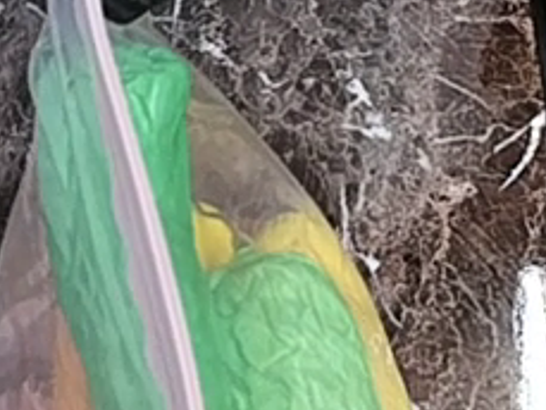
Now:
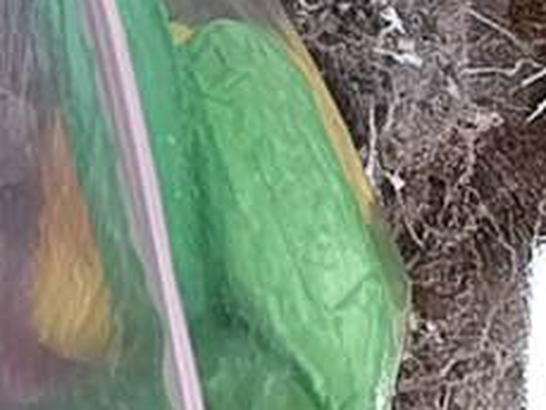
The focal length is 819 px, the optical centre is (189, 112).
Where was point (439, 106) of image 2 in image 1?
[411, 180]
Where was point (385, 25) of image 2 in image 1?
[351, 98]
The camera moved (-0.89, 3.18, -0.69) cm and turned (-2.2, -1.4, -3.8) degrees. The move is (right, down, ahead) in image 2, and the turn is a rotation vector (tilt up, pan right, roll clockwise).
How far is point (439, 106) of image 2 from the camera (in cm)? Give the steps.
Match in image 1: (411, 180)
Lens distortion: too large to triangulate
Depth by eye ≈ 43.3 cm
